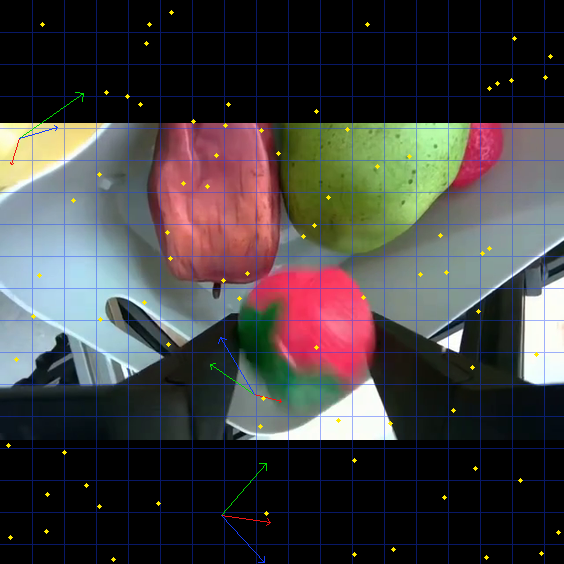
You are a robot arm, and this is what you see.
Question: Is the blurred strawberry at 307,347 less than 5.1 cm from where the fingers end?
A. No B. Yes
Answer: B. Yes

